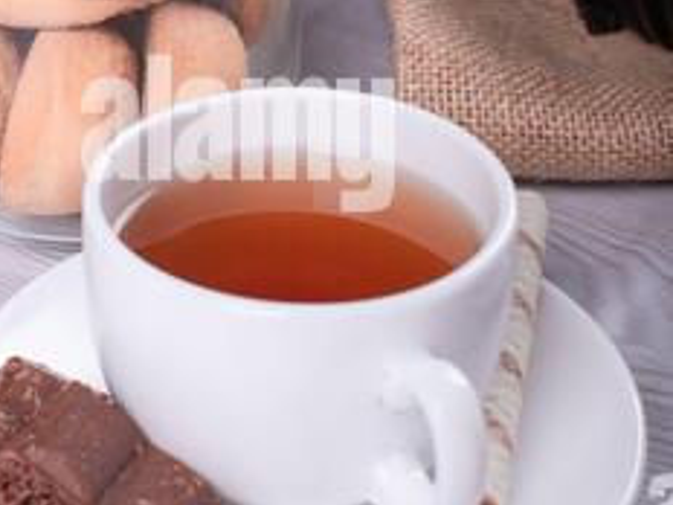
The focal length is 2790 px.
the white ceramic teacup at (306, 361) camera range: 0.58 metres
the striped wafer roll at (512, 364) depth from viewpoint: 0.64 metres
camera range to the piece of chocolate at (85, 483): 0.59 metres
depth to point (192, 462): 0.61 metres
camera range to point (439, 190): 0.64 metres
